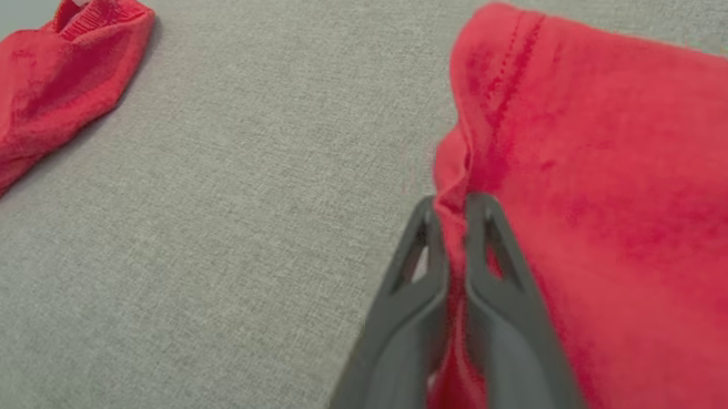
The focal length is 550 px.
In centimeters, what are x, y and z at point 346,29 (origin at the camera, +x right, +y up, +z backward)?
(-1.0, 10.8, -33.6)

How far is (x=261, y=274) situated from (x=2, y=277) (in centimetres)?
19.4

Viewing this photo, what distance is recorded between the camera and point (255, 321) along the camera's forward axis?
0.245 meters

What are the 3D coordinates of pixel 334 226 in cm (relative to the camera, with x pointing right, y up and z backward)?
(-1.2, -1.0, -25.2)

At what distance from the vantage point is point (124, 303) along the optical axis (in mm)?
289

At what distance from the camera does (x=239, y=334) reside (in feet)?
0.804

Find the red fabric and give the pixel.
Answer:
(724, 234)

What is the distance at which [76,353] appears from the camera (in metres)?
0.289

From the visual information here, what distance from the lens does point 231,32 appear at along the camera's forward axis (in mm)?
395

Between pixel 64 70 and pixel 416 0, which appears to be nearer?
pixel 416 0

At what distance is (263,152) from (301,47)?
84mm

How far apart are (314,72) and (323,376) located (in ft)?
0.587

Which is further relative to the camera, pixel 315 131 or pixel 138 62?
pixel 138 62

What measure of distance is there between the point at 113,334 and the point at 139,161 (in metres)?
0.112

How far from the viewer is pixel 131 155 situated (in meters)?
0.356

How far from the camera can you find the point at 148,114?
1.233ft

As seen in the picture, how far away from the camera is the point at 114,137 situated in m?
0.378

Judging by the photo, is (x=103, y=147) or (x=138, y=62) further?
(x=138, y=62)
